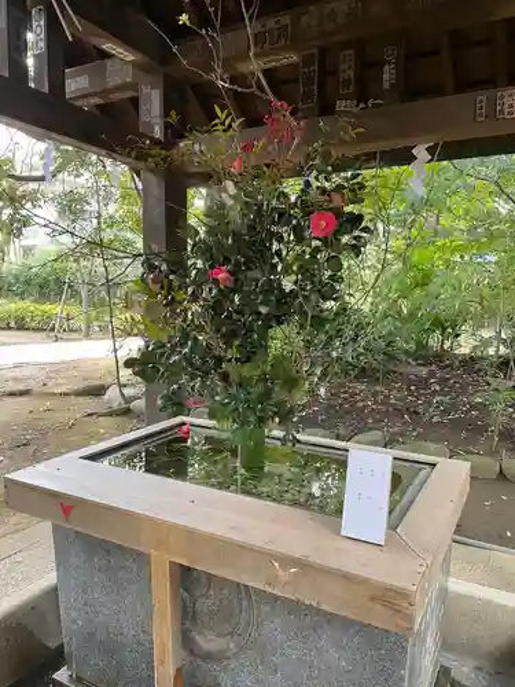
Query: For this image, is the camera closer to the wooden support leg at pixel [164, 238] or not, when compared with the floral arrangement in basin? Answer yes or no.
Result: no
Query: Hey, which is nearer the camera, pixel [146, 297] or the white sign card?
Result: the white sign card
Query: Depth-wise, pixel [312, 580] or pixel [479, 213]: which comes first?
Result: pixel [312, 580]
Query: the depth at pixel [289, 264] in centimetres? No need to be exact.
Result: about 181 centimeters
